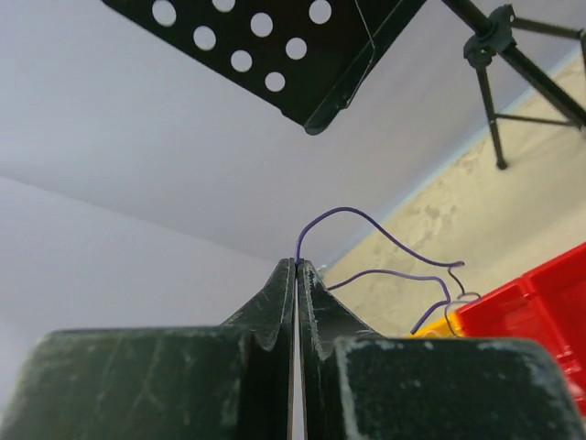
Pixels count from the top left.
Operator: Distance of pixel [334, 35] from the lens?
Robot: 0.373 metres
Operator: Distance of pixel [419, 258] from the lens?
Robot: 0.792 metres
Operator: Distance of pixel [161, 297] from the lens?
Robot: 0.824 metres
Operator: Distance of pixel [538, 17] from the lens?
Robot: 0.624 metres
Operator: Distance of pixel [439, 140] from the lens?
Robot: 0.805 metres
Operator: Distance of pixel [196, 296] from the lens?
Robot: 0.878 metres
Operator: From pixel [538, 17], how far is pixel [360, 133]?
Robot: 0.367 metres
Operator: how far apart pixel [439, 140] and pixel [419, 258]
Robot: 0.269 metres
